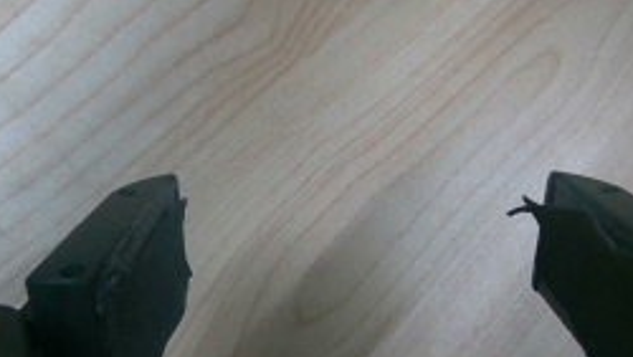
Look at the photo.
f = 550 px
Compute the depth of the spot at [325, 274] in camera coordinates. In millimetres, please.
Estimated at 136mm.
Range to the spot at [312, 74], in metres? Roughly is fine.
Maybe 0.15m.
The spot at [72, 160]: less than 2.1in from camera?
no
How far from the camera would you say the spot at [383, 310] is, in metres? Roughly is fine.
0.14m or so.
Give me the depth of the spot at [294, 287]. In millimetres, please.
The camera is 134mm from the spot at [294, 287].
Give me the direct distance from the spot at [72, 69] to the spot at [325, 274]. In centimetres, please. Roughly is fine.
Straight line: 8cm.
